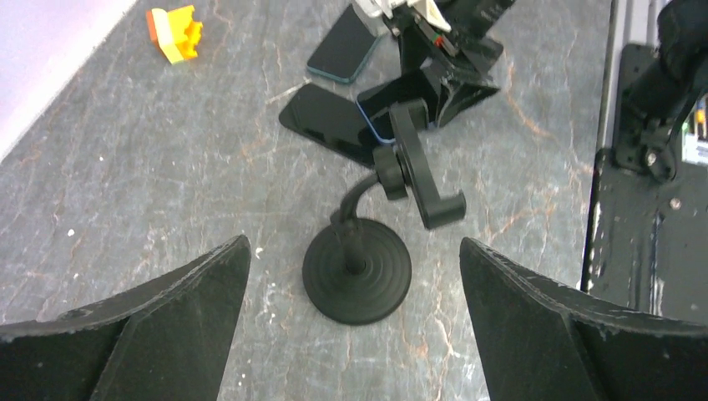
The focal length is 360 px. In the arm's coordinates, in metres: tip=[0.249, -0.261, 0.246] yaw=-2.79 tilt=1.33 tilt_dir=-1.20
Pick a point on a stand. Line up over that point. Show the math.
Stand: pixel (357, 267)
Going straight down, the gripper lands at: (374, 319)
Offset right in the image ≈ -0.015 m
Offset up in the image ≈ 0.046 m
Image right, in the arm's axes = (cos(yaw), sin(yaw)) = (cos(-2.79), sin(-2.79)) = (-0.939, -0.344)
Image up, in the arm's axes = (-sin(yaw), cos(yaw)) = (0.344, -0.939)
Move = offset right × image right + offset up × image up = -0.015 × (-0.939, -0.344) + 0.046 × (0.344, -0.939) = (0.030, -0.038) m
New position = tip + move = (0.249, -0.261) + (0.030, -0.038) = (0.279, -0.299) m
Length of the move = √(0.030² + (-0.038)²) = 0.048 m
Lined up to begin with (within 0.02 m)? 0.048 ≥ 0.02, so no
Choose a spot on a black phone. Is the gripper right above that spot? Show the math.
Black phone: pixel (337, 60)
Going straight down, the gripper lands at: (374, 319)
Offset right in the image ≈ -0.041 m
Offset up in the image ≈ 0.335 m
Image right, in the arm's axes = (cos(yaw), sin(yaw)) = (cos(-2.79), sin(-2.79)) = (-0.939, -0.344)
Image up, in the arm's axes = (-sin(yaw), cos(yaw)) = (0.344, -0.939)
Move = offset right × image right + offset up × image up = -0.041 × (-0.939, -0.344) + 0.335 × (0.344, -0.939) = (0.154, -0.300) m
New position = tip + move = (0.249, -0.261) + (0.154, -0.300) = (0.403, -0.561) m
Length of the move = √(0.154² + (-0.300)²) = 0.337 m
Lined up (within 0.02 m)? 0.337 ≥ 0.02, so no
